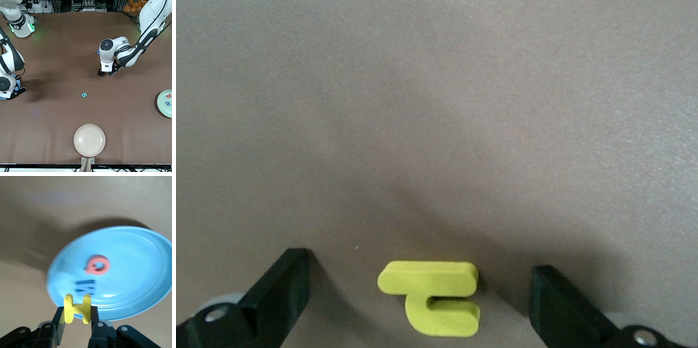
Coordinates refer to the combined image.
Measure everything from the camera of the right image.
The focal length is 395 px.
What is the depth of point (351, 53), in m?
0.13
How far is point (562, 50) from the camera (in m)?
0.13
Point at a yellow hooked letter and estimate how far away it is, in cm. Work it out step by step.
Location: (431, 297)
Opposite edges: (428, 260), (428, 335)
Size in the image = 335 - 260 = 75 px
True size ≈ 2.4 cm
Distance = focal length * true size / size in the image = 395 * 2.4 / 75 = 12.6 cm
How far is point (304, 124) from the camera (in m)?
0.14
